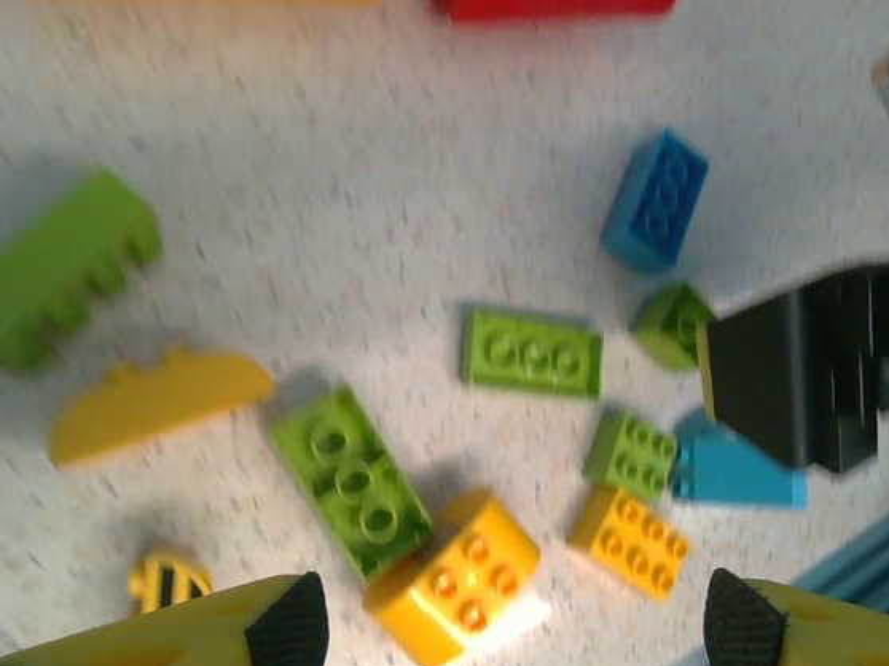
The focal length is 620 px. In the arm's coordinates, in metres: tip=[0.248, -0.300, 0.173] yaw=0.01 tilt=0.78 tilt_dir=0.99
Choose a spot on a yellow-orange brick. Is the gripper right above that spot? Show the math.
Yellow-orange brick: pixel (454, 575)
Where the gripper would land: (328, 533)
Gap right in the picture ≈ 0.038 m
Gap up in the picture ≈ -0.013 m
Picture right, in the arm's axes = (cos(yaw), sin(yaw)) = (cos(0.01), sin(0.01)) = (1.000, 0.010)
Picture up, in the arm's axes = (-sin(yaw), cos(yaw)) = (-0.010, 1.000)
Move = gap right × picture right + gap up × picture up = 0.038 × (1.000, 0.010) + (-0.013) × (-0.010, 1.000) = (0.038, -0.013) m
Target = tip + move = (0.248, -0.300) + (0.038, -0.013) = (0.286, -0.313) m
Distance to move = √(0.038² + (-0.013)²) = 0.040 m
Lined up (within 0.02 m)? 0.040 ≥ 0.02, so no
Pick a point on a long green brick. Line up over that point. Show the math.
Long green brick: pixel (352, 477)
Where the gripper would land: (328, 533)
Gap right in the picture ≈ 0.008 m
Gap up in the picture ≈ 0.019 m
Picture right, in the arm's axes = (cos(yaw), sin(yaw)) = (cos(0.01), sin(0.01)) = (1.000, 0.010)
Picture up, in the arm's axes = (-sin(yaw), cos(yaw)) = (-0.010, 1.000)
Move = gap right × picture right + gap up × picture up = 0.008 × (1.000, 0.010) + 0.019 × (-0.010, 1.000) = (0.008, 0.019) m
Target = tip + move = (0.248, -0.300) + (0.008, 0.019) = (0.256, -0.281) m
Distance to move = √(0.008² + 0.019²) = 0.021 m
Lined up to begin with (within 0.02 m)? 0.021 ≥ 0.02, so no
